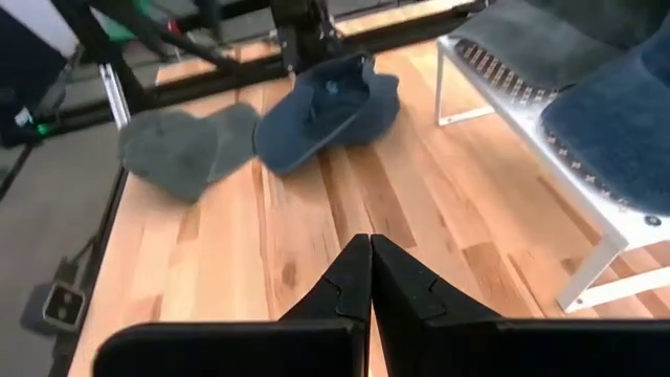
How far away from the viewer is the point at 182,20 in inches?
34.41

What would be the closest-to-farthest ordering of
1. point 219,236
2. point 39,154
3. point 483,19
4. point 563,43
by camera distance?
point 563,43 → point 483,19 → point 219,236 → point 39,154

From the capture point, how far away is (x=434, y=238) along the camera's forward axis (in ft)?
1.312

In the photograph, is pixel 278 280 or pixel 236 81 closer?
pixel 278 280

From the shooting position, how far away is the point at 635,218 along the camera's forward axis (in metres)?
0.230

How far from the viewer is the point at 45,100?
2.659 meters

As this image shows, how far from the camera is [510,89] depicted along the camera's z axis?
33.8 cm

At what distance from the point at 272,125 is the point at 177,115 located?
0.144 meters

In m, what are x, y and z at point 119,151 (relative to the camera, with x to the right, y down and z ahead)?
(-0.324, -0.055, 0.491)

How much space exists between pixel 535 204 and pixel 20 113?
0.919 meters

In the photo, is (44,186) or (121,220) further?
(44,186)

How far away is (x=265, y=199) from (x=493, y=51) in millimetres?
332

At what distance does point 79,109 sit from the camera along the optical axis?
2.297 feet

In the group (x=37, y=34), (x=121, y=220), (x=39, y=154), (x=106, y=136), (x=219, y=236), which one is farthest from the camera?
(x=37, y=34)

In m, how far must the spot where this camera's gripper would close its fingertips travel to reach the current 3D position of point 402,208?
0.332

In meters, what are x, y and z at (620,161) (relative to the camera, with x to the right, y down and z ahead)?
(0.191, -0.019, 0.230)

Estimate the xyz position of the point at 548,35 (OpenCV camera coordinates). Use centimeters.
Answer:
(19.1, -14.2, 30.9)

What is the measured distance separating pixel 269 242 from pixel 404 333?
14.95 inches

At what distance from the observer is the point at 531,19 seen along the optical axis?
1.059ft

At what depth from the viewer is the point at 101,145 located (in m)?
0.634

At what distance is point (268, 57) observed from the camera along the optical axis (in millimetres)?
718

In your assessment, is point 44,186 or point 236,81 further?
point 44,186

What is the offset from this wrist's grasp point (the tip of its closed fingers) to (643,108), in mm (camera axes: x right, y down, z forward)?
(207, -77, 133)

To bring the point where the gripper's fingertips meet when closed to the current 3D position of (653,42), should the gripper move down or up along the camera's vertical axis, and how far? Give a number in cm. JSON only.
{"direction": "up", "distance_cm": 13.1}

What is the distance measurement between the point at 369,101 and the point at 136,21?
0.276m

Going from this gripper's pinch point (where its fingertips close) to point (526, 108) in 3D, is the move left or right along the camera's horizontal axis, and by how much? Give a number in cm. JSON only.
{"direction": "right", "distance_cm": 16.4}

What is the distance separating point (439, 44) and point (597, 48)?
0.174 m
